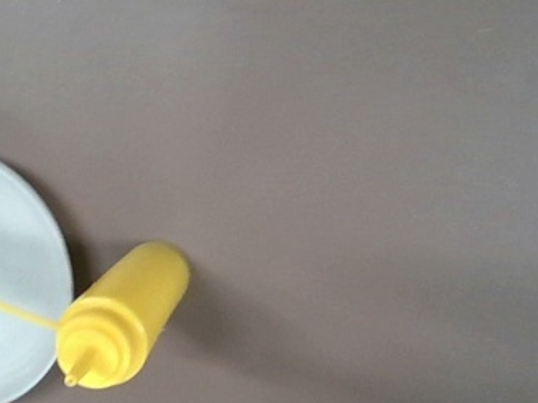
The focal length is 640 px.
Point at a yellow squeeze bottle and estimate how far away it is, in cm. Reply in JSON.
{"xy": [107, 333], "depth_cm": 30.7}
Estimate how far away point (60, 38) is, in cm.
42.5
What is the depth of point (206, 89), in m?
0.414
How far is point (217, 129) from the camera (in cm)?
41.8
